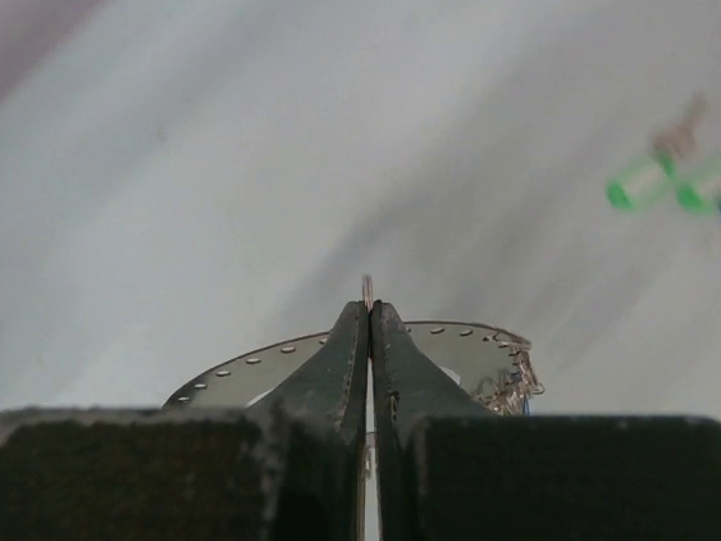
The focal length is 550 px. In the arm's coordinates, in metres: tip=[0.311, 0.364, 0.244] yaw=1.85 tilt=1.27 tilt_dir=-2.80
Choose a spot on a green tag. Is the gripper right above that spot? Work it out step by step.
Green tag: at (713, 178)
Spot straight below the gripper: (448, 403)
Gap right in the picture ~ 0.185 m
Gap up in the picture ~ 0.140 m
Picture right, in the arm's axes = (cos(yaw), sin(yaw)) = (cos(1.85), sin(1.85)) = (-0.276, 0.961)
Picture up, in the arm's axes = (-sin(yaw), cos(yaw)) = (-0.961, -0.276)
Move = gap right * picture right + gap up * picture up = 0.185 * (-0.276, 0.961) + 0.140 * (-0.961, -0.276) = (-0.186, 0.139) m
New position = tip + move = (0.311, 0.364) + (-0.186, 0.139) = (0.125, 0.503) m
Length of the move = sqrt((-0.186)**2 + 0.139**2) = 0.232 m
Lined up (within 0.02 m)? 0.232 >= 0.02, so no
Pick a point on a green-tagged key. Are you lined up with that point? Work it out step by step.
Green-tagged key: at (642, 183)
Spot straight below the gripper: (448, 403)
Gap right in the picture ~ 0.140 m
Gap up in the picture ~ 0.140 m
Picture right, in the arm's axes = (cos(yaw), sin(yaw)) = (cos(1.85), sin(1.85)) = (-0.276, 0.961)
Picture up, in the arm's axes = (-sin(yaw), cos(yaw)) = (-0.961, -0.276)
Move = gap right * picture right + gap up * picture up = 0.140 * (-0.276, 0.961) + 0.140 * (-0.961, -0.276) = (-0.173, 0.096) m
New position = tip + move = (0.311, 0.364) + (-0.173, 0.096) = (0.138, 0.460) m
Length of the move = sqrt((-0.173)**2 + 0.096**2) = 0.198 m
Lined up (within 0.02 m)? 0.198 >= 0.02, so no
